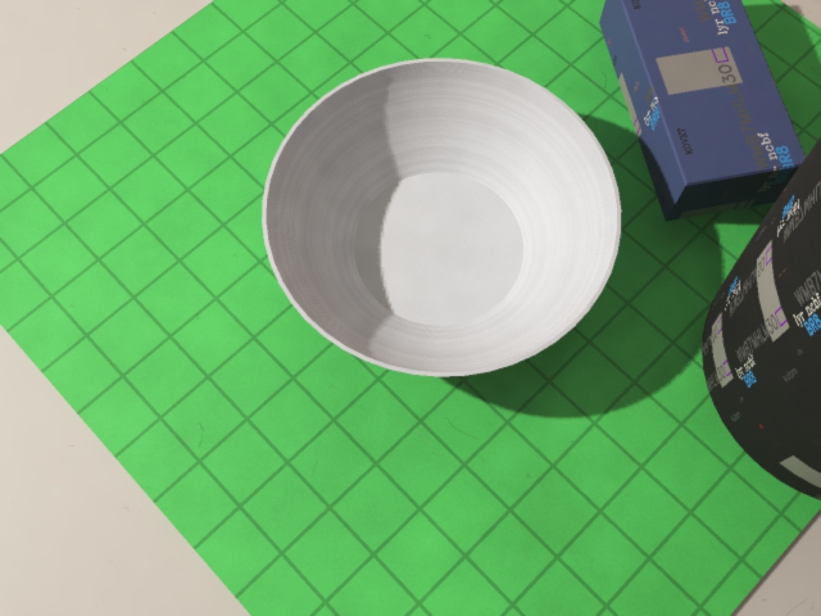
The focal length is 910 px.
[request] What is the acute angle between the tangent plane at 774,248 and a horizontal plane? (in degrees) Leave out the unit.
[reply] 88
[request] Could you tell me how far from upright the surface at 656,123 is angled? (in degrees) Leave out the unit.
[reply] 1
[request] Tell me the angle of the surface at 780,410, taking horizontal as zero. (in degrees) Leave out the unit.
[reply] 88
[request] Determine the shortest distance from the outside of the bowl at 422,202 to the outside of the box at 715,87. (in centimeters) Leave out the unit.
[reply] 3
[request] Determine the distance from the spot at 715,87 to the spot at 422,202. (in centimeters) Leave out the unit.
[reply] 13
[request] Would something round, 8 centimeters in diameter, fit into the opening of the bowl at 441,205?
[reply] yes
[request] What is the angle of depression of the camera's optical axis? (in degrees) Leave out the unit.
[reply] 68
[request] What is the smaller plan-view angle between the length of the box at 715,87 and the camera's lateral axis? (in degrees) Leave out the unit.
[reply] 79
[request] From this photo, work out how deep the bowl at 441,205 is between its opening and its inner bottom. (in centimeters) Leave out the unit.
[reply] 4
